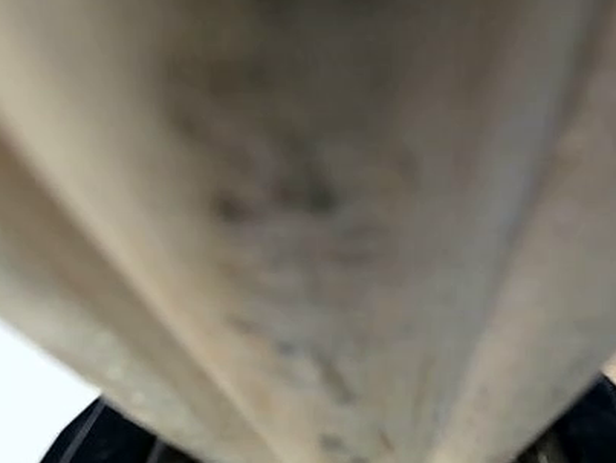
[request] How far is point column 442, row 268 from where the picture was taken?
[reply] 0.041 meters
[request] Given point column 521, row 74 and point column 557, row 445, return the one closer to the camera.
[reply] point column 521, row 74
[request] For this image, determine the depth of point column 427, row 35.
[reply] 0.033 meters
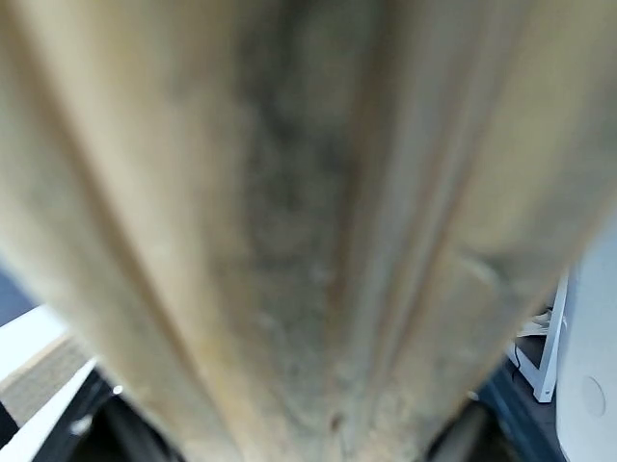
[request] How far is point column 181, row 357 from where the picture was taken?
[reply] 0.057 meters
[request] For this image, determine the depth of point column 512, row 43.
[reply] 0.045 meters
